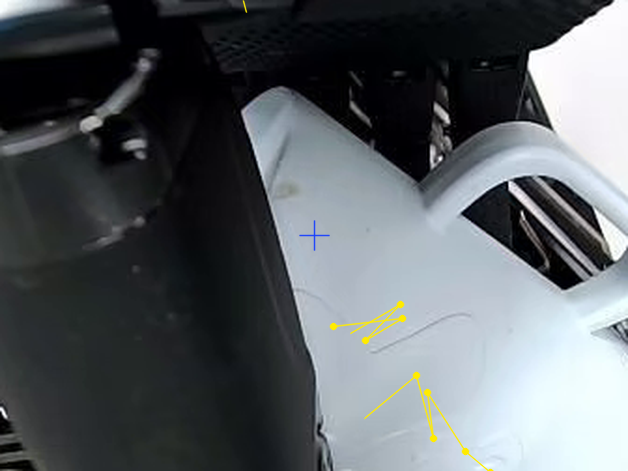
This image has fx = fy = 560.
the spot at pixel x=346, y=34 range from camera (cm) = 7.5
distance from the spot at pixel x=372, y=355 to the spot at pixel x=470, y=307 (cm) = 2.1
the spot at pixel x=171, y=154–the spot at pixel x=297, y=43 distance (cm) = 3.1
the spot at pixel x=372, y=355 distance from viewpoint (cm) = 10.4
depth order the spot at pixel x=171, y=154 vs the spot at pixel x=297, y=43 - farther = spot at pixel x=297, y=43
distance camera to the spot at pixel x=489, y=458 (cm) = 11.2
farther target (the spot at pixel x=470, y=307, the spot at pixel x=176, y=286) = spot at pixel x=470, y=307
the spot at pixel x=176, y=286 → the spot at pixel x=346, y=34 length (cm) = 4.0
